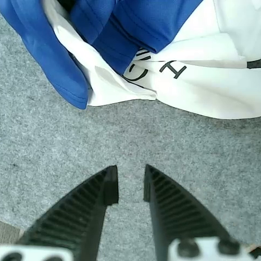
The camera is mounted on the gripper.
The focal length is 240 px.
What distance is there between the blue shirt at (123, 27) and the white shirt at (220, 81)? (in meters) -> 0.094m
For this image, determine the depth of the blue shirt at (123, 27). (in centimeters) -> 21.2cm
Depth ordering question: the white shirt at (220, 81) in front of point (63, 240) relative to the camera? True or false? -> False
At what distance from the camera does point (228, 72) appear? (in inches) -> 7.5in
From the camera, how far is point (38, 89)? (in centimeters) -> 26.5cm
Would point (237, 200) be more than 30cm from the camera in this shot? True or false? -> False
